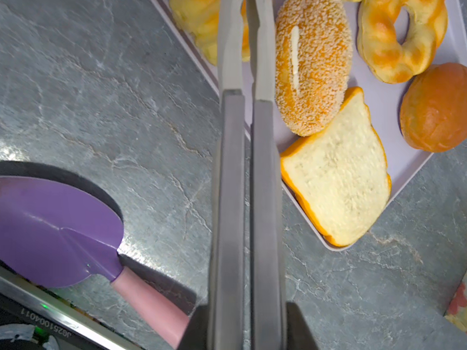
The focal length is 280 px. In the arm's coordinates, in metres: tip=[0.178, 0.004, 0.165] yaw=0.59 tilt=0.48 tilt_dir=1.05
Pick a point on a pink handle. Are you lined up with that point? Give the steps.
Pink handle: pixel (151, 306)
Spot straight below the gripper: (155, 182)
Gap right in the picture ≈ -0.015 m
Gap up in the picture ≈ -0.092 m
Picture right, in the arm's axes = (cos(yaw), sin(yaw)) = (cos(0.59), sin(0.59)) = (0.831, 0.556)
Picture up, in the arm's axes = (-sin(yaw), cos(yaw)) = (-0.556, 0.831)
Move = gap right · picture right + gap up · picture up = -0.015 · (0.831, 0.556) + (-0.092) · (-0.556, 0.831) = (0.039, -0.085) m
Target = tip + move = (0.178, 0.004) + (0.039, -0.085) = (0.217, -0.081) m
Length of the move = √(0.039² + (-0.085)²) = 0.094 m
Lined up (within 0.02 m)? 0.094 ≥ 0.02, so no
